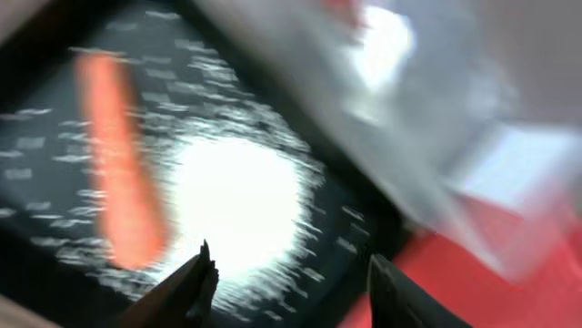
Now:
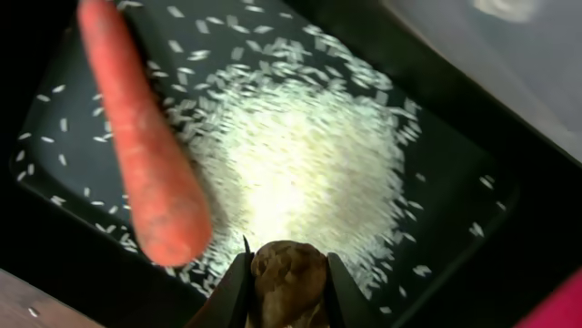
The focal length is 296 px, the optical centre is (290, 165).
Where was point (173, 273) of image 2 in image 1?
[113, 286]
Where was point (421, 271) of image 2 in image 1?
[318, 278]
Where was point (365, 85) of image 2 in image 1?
[293, 144]
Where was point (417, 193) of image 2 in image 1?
[319, 221]
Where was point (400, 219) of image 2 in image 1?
[307, 239]
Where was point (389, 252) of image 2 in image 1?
[299, 264]
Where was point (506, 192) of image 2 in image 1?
[368, 223]
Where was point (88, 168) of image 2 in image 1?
[46, 181]
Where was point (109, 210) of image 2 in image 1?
[58, 223]
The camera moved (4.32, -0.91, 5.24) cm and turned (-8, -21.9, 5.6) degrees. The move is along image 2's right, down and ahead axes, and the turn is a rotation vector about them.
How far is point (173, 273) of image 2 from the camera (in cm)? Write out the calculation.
In image 1: (113, 286)
Lens distortion: small
With the camera's turn undone = (113, 286) rotated by (8, 21.9, -5.6) degrees = (256, 237)
Disparity in x = 256 − 173 = 83 px
Pixels from centre = 256 − 290 = -34 px
Depth = (focal length × move right − pixels from centre × move ahead) / disparity = (296 × 4.32 − (-34) × 5.24) / 83 = (1278.72 − (-178.16)) / 83 = 1456.88 / 83 = 17.6 cm
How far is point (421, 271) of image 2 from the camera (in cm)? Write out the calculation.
In image 1: (318, 278)
Lens distortion: small
With the camera's turn undone = (318, 278) rotated by (8, 21.9, -5.6) degrees = (449, 234)
Disparity in y = 234 − 271 = -37 px
Pixels from centre = 234 − 165 = 69 px
Depth = (focal length × move down − pixels from centre × move ahead) / disparity = (296 × (-0.91) − 69 × 5.24) / (-37) = (-269.36 − 361.56) / (-37) = -630.92 / (-37) = 17.1 cm
